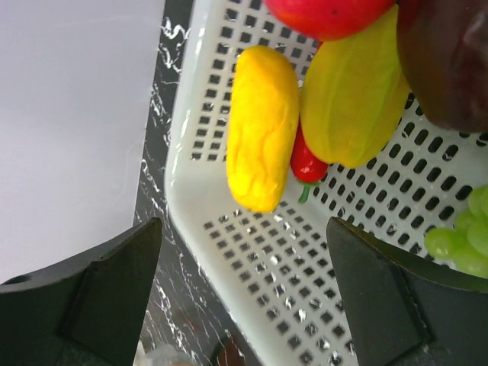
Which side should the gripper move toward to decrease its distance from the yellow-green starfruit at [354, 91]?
Right
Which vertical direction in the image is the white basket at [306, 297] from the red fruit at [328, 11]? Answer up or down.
Down
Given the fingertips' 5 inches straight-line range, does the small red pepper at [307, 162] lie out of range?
No
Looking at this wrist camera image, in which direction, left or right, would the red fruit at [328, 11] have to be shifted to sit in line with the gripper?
Left
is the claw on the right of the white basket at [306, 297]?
No
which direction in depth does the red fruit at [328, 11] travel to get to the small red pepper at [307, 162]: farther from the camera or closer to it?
Farther
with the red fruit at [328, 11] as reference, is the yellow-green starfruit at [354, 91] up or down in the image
Down
